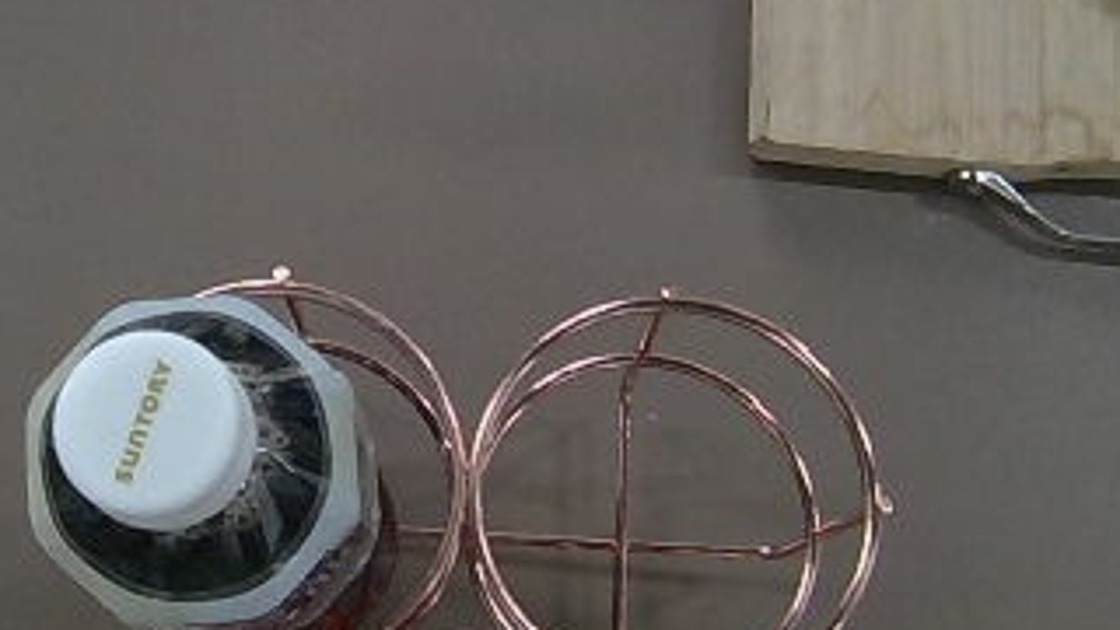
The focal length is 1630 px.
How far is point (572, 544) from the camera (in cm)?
46.8
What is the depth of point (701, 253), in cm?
49.1
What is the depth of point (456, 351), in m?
0.48
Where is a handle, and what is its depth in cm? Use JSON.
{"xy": [992, 183], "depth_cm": 49.0}
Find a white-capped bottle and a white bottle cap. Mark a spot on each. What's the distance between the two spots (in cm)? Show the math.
White-capped bottle: at (204, 488), depth ≈ 26.2 cm
White bottle cap: at (152, 418), depth ≈ 26.3 cm
Difference in the image plane ≈ 1.4 cm
Depth difference = 26.3 - 26.2 = 0.1 cm
Distance = √(difference in the image plane² + depth difference²) = √(1.4² + 0.1²) = 1.4 cm
